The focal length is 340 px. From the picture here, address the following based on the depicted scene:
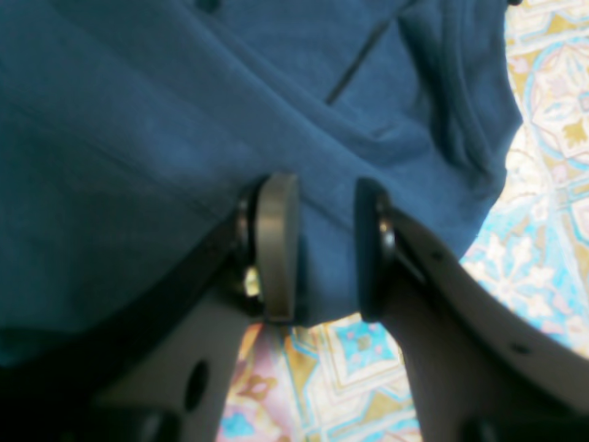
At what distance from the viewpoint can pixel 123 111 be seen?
6.23 inches

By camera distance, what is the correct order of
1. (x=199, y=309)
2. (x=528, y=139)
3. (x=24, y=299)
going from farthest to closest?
1. (x=528, y=139)
2. (x=24, y=299)
3. (x=199, y=309)

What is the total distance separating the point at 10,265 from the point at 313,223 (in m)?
0.133

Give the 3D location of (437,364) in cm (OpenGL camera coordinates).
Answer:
(3.0, -3.0, -6.8)

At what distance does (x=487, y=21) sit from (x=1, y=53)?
0.233 meters

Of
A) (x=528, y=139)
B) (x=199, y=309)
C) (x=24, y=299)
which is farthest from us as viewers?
(x=528, y=139)

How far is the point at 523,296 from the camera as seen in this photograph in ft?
0.618

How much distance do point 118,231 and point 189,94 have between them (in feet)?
0.233

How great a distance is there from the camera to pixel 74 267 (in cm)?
15.7

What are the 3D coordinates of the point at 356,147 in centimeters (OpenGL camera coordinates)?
(3.1, 3.6, -16.3)

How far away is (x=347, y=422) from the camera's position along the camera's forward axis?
0.178 meters

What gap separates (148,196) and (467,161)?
0.514ft

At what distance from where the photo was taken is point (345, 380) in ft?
0.593

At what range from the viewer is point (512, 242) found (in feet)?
0.627

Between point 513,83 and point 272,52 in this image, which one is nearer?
point 272,52

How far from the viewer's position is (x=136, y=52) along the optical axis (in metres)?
0.160

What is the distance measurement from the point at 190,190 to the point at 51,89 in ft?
0.243

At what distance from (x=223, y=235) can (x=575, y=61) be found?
25.6 cm

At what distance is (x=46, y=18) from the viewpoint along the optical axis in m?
0.160

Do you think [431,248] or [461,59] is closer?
[431,248]

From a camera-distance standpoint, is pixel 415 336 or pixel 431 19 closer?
pixel 415 336

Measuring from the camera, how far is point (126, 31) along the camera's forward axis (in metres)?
0.160

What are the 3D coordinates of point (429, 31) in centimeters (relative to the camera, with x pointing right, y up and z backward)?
(6.9, 9.6, -16.5)
